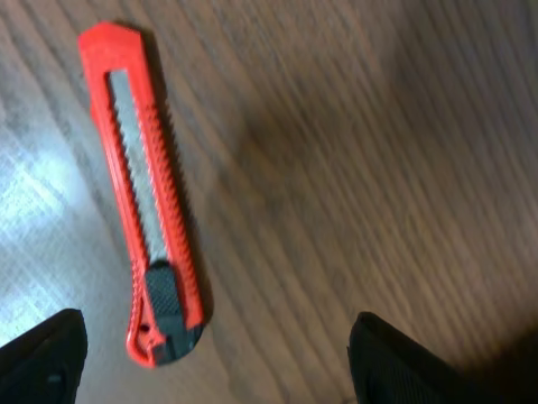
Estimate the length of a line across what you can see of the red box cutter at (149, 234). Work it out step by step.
Actual size: about 14.4 cm
Endpoints: (116, 26), (170, 362)
Apparent size = sqrt((170 - 116)^2 + (362 - 26)^2) = 340 px
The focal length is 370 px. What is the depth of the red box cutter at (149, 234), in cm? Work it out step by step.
Distance from the camera = focal length * actual size / apparent size = 370 * 14.4 / 340 = 15.7 cm
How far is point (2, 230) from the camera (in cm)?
16.2
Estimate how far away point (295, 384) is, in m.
0.19
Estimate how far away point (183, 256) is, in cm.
15.6
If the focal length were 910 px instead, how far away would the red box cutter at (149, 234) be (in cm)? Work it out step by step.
Distance from the camera = focal length * actual size / apparent size = 910 * 14.4 / 340 = 38.5 cm
